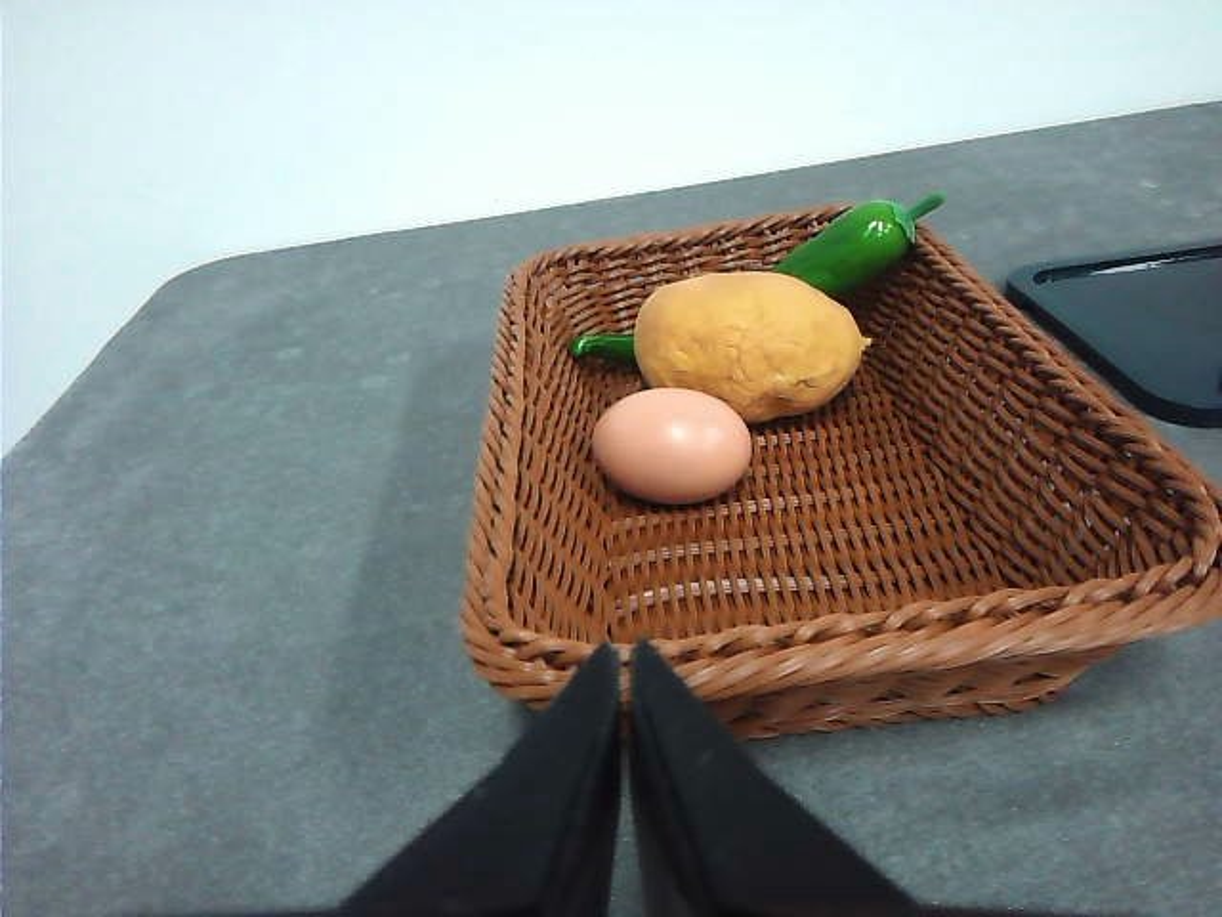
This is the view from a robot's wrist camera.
I'm wondering whether the egg is less wide than 9.9 cm.
Answer: Yes.
Determine whether the green pepper at (871,234) or the egg is closer to the camera.
Answer: egg
What distance is the wicker basket from the camera at (cm)?
Answer: 29.6
